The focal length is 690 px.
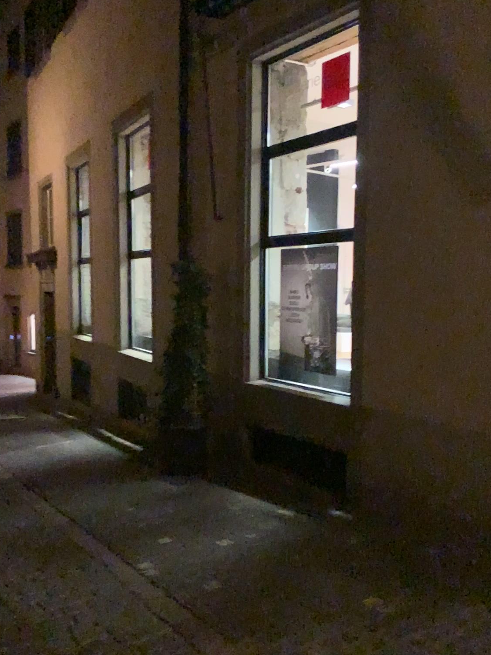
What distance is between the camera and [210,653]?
327cm

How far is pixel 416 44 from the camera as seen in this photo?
4802 mm

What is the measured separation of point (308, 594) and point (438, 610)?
2.33ft

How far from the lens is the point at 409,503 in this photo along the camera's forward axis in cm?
489

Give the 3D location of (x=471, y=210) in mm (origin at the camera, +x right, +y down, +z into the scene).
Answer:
(1424, -739, 4426)

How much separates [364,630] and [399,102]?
3451 mm

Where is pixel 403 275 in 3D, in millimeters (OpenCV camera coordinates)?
(1105, -365, 4903)

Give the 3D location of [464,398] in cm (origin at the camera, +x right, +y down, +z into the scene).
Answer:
(142, 46, 450)

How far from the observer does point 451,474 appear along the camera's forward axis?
15.0 ft

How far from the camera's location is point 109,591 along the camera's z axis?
13.1ft

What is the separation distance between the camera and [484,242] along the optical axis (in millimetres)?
4353

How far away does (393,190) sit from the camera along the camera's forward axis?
4.95m

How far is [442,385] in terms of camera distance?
4671mm

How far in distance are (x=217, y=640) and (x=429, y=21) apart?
407 centimetres

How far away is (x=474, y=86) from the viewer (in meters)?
4.40
